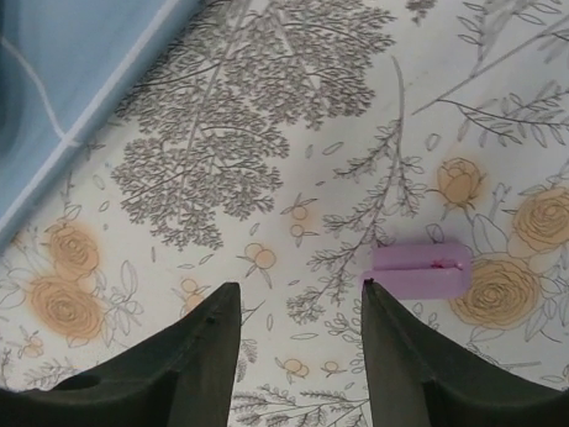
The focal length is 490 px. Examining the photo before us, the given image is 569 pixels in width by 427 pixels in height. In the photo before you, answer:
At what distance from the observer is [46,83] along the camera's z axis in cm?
19.7

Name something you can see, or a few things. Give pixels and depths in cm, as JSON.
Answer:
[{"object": "lilac cap", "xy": [419, 270], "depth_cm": 19.2}]

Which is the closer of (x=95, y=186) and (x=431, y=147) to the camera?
(x=431, y=147)

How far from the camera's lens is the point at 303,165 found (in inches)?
7.92

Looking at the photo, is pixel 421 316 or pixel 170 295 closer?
pixel 421 316

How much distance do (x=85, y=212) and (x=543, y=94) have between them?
20.2 centimetres

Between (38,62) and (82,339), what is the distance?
15.4 cm

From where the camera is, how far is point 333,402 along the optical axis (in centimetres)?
25.8

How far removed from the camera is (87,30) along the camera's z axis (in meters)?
0.185

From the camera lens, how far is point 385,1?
0.552 ft

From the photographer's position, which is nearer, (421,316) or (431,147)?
(431,147)

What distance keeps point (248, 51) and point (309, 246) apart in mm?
86

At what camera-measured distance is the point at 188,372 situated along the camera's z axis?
3.38 inches

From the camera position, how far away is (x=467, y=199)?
0.193 m

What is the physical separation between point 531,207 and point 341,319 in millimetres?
99

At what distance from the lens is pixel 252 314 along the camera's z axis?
0.794 feet

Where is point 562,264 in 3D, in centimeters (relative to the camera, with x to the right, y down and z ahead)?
(11.7, 2.1, 19.7)

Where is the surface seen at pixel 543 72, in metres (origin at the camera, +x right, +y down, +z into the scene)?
(0.091, -0.050, 0.167)
